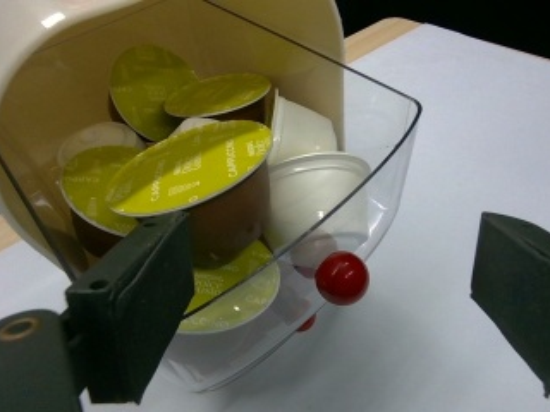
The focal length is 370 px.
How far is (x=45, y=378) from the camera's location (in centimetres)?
5.2

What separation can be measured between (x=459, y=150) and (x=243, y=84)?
24.0 cm

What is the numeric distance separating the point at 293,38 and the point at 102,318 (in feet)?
0.463

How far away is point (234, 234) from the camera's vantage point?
0.143 m

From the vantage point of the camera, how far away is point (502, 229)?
82 millimetres

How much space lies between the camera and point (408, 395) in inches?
8.24

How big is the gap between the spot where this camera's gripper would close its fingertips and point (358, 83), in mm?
73

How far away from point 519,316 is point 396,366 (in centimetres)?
16.3

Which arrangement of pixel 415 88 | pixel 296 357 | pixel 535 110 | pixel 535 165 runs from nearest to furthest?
1. pixel 296 357
2. pixel 535 165
3. pixel 535 110
4. pixel 415 88

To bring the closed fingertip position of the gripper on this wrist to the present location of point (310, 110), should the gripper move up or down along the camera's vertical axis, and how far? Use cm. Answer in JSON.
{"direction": "up", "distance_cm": 5.3}

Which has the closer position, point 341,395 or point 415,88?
point 341,395

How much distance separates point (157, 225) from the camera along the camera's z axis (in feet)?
0.299

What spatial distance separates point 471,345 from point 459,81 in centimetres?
31.3

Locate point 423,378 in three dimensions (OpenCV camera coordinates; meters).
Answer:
(0.088, 0.102, 0.214)

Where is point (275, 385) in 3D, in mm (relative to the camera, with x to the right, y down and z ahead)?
(1, 110, 228)

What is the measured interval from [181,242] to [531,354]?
8.2 cm

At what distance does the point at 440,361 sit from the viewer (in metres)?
0.218

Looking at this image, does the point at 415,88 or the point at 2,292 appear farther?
the point at 415,88

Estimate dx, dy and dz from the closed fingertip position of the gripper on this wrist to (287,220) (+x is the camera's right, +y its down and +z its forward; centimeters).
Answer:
(-1.3, -0.1, 4.5)

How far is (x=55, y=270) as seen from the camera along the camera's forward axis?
12.82 inches

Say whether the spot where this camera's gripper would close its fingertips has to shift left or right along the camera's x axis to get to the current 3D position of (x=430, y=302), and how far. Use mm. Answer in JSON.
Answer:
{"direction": "right", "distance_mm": 86}

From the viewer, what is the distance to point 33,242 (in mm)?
98

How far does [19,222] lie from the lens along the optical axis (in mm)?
106

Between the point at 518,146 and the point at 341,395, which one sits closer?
the point at 341,395

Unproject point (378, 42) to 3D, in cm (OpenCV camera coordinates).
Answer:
(14.8, -23.4, 52.0)

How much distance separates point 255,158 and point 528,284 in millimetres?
93

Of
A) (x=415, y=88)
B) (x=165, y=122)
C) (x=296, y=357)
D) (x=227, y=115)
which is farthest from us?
(x=415, y=88)
